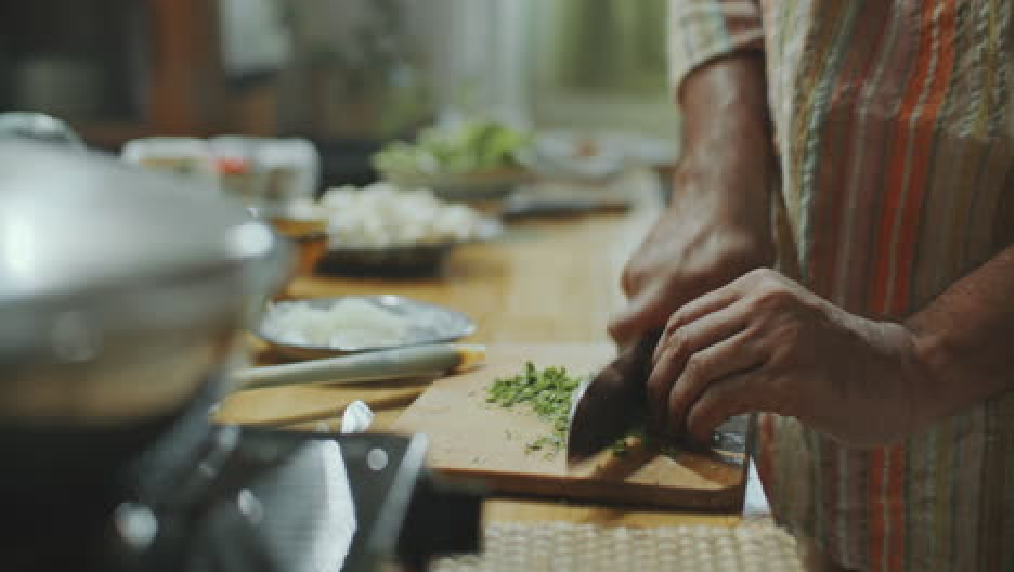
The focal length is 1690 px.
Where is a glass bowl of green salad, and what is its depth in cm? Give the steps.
Location: (460, 161)
Opposite edges: (373, 165), (527, 157)
Size in pixels = √((527 − 373)² + (165 − 157)²) = 154 px
True size ≈ 23.5 cm
Distance from the camera = focal length × true size ÷ size in pixels = 1690 × 23.5 ÷ 154 = 257.9 cm
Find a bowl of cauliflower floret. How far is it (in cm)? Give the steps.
Location: (395, 228)
Opposite edges: (328, 230), (499, 228)
Size in pixels = √((499 − 328)² + (230 − 228)²) = 171 px
True size ≈ 20.9 cm
Distance from the camera = focal length × true size ÷ size in pixels = 1690 × 20.9 ÷ 171 = 206.6 cm
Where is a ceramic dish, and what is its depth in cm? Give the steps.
Location: (399, 306)
Opposite edges: (258, 336), (471, 319)
Size in pixels = √((471 − 258)² + (336 − 319)²) = 214 px
True size ≈ 21.1 cm
Distance from the camera = focal length × true size ÷ size in pixels = 1690 × 21.1 ÷ 214 = 166.6 cm
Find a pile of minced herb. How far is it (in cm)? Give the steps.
Location: (549, 406)
Opposite edges: (495, 380), (648, 440)
Size in pixels = √((648 − 495)² + (440 − 380)²) = 164 px
True size ≈ 14.5 cm
Distance from the camera = focal length × true size ÷ size in pixels = 1690 × 14.5 ÷ 164 = 149.4 cm
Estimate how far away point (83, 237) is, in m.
0.97
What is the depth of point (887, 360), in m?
1.40
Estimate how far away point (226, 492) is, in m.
1.06
